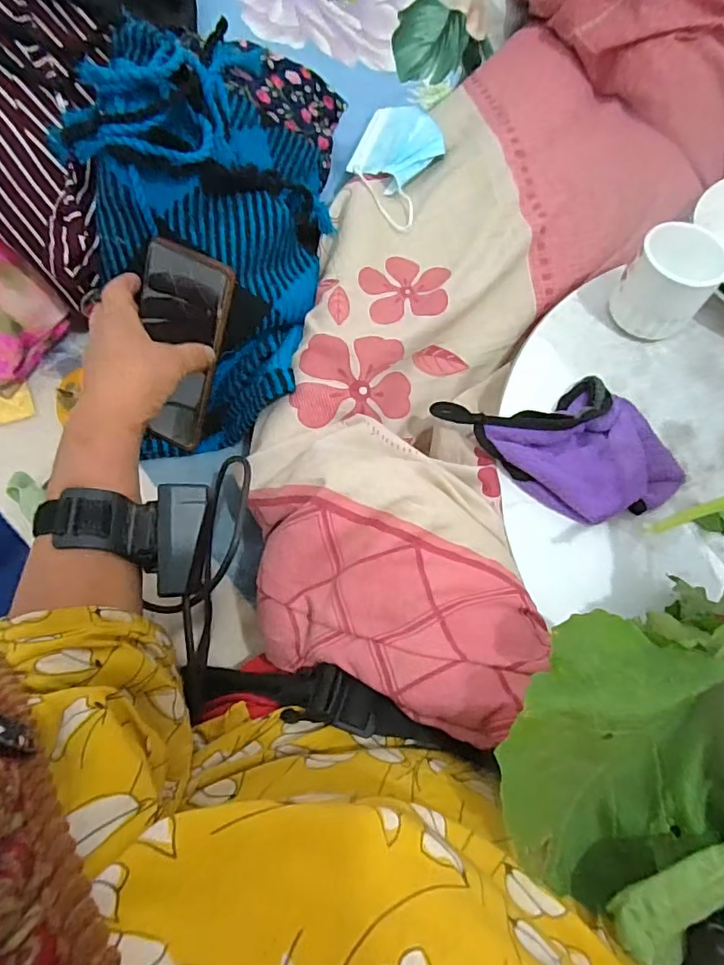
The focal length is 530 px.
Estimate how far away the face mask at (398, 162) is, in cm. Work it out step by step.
Endpoints: (427, 112), (381, 214)
Physical size ≈ 10.5 cm
Size in the image = sqrt((427 - 381)^2 + (214 - 112)^2) = 112 px
Depth = focal length * physical size / size in the image = 530 * 10.5 / 112 = 49.7 cm
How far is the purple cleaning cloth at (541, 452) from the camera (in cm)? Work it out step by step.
Endpoints: (430, 408), (684, 481)
Physical size ≈ 19.8 cm
Size in the image = sqrt((684 - 430)^2 + (481 - 408)^2) = 264 px
Depth = focal length * physical size / size in the image = 530 * 19.8 / 264 = 39.8 cm
